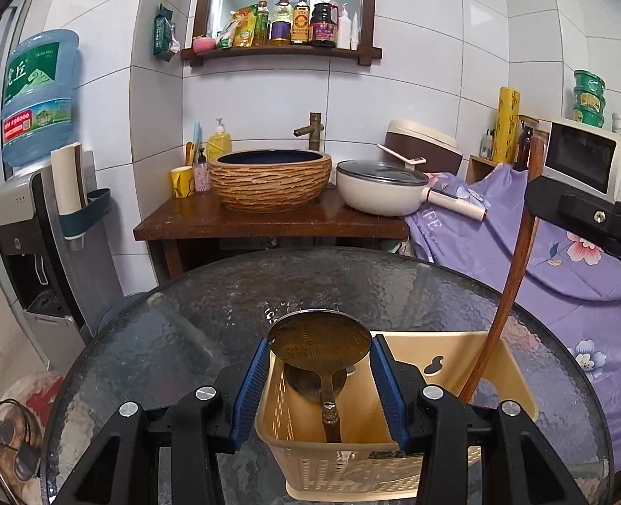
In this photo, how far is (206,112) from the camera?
942 mm

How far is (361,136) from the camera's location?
1034mm

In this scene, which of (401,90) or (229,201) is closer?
(229,201)

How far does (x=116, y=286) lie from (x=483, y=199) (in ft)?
4.138

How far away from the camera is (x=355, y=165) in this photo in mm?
792

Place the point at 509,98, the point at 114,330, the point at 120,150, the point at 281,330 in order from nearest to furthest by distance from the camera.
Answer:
the point at 281,330
the point at 114,330
the point at 120,150
the point at 509,98

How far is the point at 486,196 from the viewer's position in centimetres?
82.0

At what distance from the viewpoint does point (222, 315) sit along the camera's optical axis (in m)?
0.381

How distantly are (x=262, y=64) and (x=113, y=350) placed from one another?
1.048 meters

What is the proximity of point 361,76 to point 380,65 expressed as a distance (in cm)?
9.8

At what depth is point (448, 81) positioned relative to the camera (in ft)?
2.991

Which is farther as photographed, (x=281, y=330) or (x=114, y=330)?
(x=114, y=330)

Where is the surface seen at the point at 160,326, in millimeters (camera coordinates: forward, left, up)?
(348, 224, -105)

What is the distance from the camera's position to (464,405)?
0.067m

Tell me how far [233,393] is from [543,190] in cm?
14.4

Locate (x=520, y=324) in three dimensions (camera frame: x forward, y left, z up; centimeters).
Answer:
(36.2, -36.8, -11.9)

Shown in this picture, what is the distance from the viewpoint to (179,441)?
5.2cm

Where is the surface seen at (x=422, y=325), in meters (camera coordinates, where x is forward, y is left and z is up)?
(0.371, -0.167, -0.108)

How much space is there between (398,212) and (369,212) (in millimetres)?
83

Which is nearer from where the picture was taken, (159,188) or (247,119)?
(159,188)

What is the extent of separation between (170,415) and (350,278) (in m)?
0.433

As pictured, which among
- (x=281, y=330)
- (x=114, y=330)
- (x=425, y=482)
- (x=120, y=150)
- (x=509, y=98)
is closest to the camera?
(x=425, y=482)

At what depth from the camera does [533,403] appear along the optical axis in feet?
0.295
